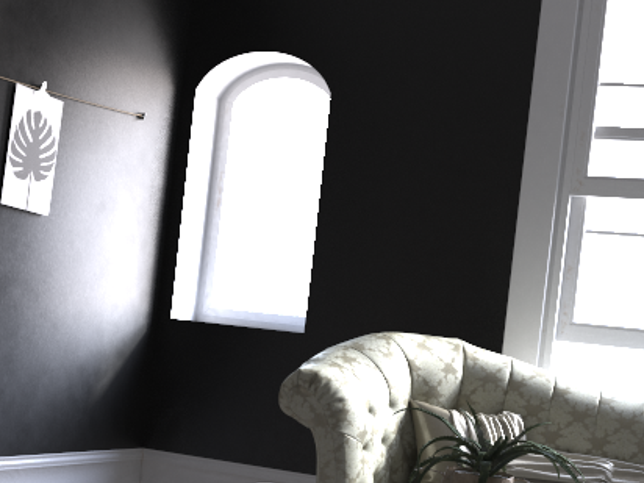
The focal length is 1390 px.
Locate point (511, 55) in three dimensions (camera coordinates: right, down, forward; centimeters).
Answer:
(96, -94, 724)

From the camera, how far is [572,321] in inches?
273

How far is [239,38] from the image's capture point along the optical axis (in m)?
7.85

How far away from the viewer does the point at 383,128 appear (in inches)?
294

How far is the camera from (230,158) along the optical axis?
8.17 metres

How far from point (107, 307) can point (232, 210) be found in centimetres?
113

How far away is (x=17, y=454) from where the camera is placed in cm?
668

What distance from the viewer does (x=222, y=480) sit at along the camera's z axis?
299 inches

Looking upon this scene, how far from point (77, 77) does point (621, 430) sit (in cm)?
313

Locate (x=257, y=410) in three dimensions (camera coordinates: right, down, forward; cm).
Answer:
(-36, 93, 758)

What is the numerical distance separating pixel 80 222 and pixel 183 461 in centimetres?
154

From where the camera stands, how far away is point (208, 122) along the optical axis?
26.5 feet

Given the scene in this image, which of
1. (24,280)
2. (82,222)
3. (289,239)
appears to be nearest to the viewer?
(24,280)

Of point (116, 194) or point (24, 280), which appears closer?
point (24, 280)

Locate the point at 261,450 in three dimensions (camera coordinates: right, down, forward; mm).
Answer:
(-330, 1148, 7539)

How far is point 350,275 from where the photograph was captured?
7.45 meters

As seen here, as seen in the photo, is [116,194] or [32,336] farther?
[116,194]

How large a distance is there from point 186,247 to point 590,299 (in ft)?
7.69

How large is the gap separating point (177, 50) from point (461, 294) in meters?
2.15

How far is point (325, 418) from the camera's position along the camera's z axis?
5.64m

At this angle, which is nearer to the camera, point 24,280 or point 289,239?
point 24,280

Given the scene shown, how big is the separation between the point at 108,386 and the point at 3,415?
37.9 inches

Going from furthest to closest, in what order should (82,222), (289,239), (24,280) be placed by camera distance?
(289,239)
(82,222)
(24,280)
